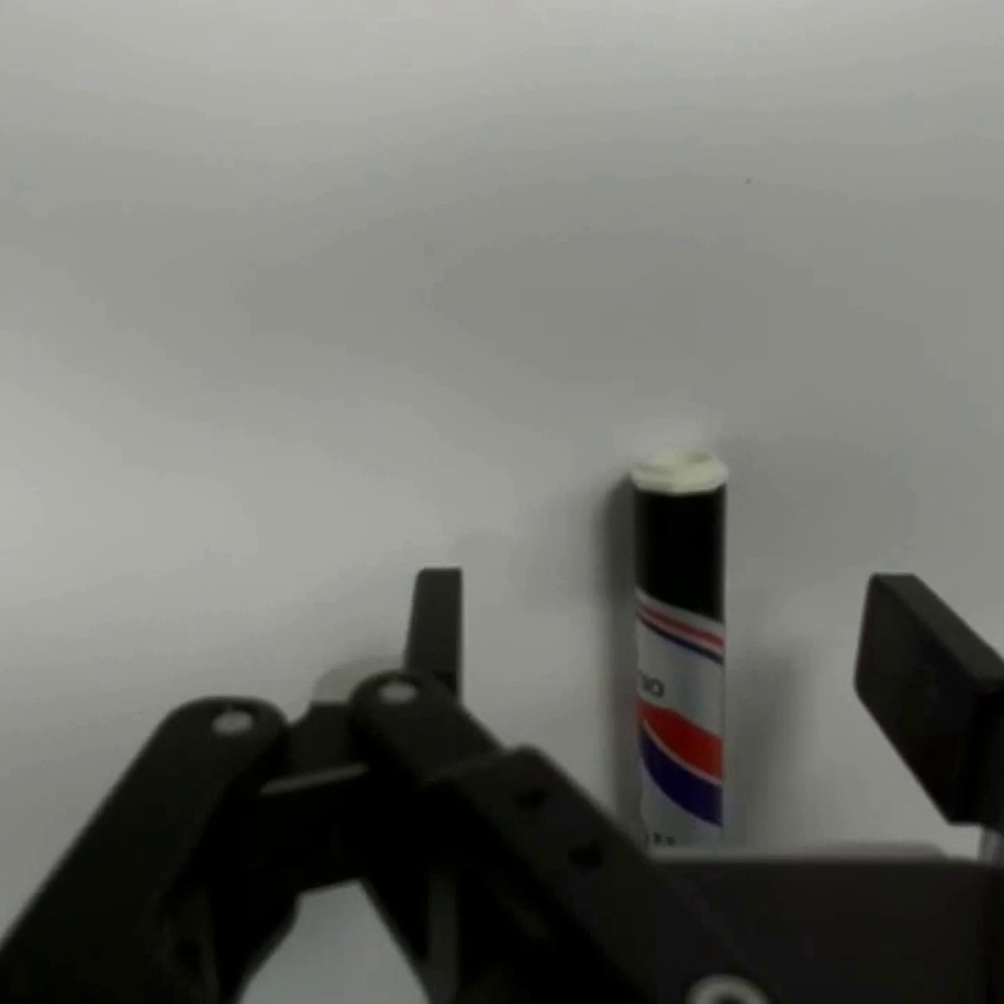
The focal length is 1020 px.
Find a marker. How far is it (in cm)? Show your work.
Pixel: (679, 476)
Edge pixels: (637, 648), (724, 648)
Size in pixels = 724 - 637 = 87 px
Actual size ≈ 1.5 cm
Distance from the camera = focal length · actual size / size in pixels = 1020 · 1.5 / 87 = 17.6 cm
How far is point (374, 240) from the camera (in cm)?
16.9
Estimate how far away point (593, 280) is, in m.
0.170
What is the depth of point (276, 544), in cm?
18.6
